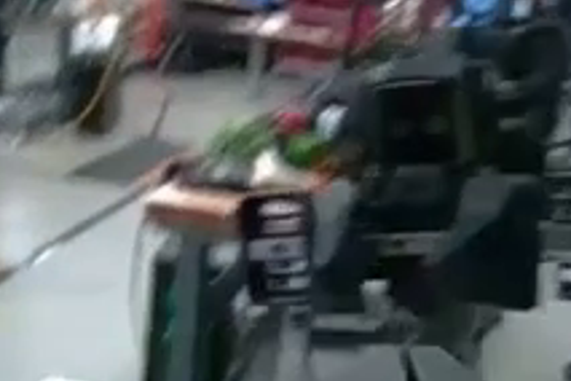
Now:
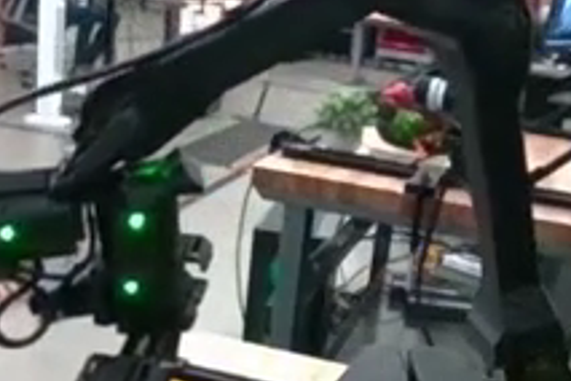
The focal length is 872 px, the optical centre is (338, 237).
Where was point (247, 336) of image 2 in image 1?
[146, 374]
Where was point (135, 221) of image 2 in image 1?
moved
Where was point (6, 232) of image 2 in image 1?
moved
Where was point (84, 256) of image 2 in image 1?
moved
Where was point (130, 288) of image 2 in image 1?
moved
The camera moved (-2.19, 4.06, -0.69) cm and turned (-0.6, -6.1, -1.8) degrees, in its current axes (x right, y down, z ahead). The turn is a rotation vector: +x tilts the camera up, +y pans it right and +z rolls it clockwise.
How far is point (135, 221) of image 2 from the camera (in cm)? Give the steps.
In image 1: it moved, so can't triangulate
Depth by eye: about 58.5 cm
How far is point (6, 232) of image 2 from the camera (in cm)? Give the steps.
In image 1: it moved, so can't triangulate
Depth by eye: about 56.6 cm
